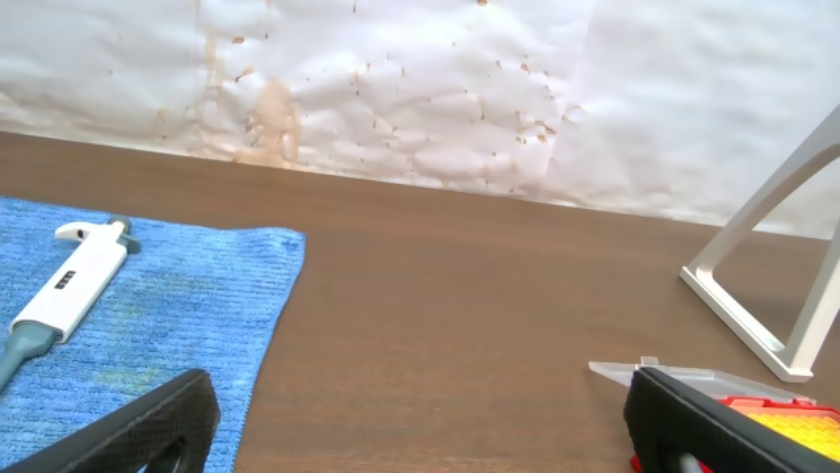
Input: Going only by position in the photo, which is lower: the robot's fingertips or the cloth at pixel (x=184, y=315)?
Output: the robot's fingertips
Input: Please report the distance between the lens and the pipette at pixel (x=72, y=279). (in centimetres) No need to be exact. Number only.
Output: 31
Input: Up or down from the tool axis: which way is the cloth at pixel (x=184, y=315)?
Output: down
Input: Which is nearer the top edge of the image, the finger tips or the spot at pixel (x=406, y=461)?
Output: the finger tips
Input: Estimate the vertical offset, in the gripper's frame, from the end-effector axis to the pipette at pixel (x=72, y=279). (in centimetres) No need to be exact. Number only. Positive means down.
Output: 9
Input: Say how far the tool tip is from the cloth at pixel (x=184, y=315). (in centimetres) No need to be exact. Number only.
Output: 29
